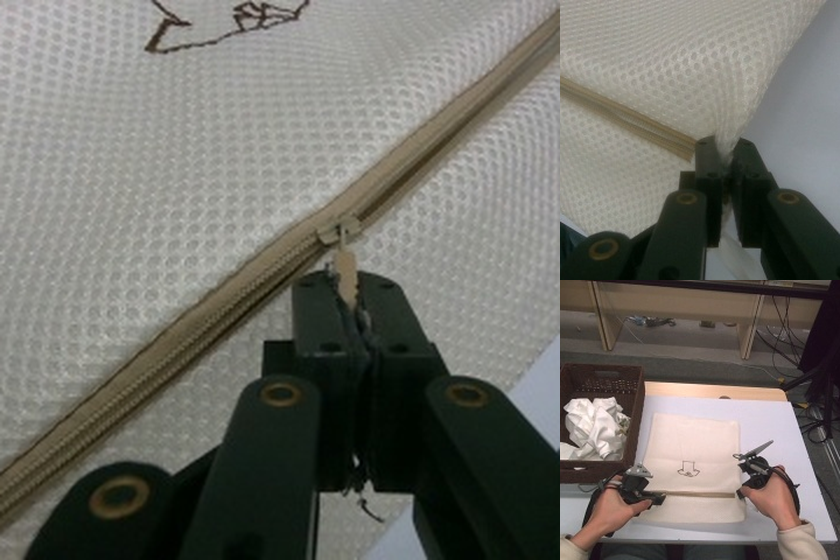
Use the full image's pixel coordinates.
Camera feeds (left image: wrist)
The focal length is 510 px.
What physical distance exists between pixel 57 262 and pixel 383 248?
80 mm

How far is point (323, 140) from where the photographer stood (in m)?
0.137

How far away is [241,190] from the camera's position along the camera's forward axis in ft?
0.449

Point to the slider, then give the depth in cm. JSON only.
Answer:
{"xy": [339, 229], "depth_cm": 11.7}

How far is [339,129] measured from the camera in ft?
0.460

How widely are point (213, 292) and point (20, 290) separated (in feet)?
0.146

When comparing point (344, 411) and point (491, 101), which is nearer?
point (344, 411)

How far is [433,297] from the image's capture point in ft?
0.427

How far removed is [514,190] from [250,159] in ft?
0.270

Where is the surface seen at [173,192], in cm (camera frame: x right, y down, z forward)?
(-3.0, -2.5, 14.6)

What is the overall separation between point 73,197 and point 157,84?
0.166 ft

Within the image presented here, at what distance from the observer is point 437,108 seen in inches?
5.90

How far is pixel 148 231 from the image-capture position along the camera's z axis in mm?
140

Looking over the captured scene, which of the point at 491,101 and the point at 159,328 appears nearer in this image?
the point at 159,328

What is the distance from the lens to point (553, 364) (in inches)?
6.98

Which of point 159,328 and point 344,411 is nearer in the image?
point 344,411

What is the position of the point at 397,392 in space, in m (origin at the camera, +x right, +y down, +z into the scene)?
(0.018, 0.017, 0.075)

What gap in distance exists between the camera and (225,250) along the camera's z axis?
0.115 meters
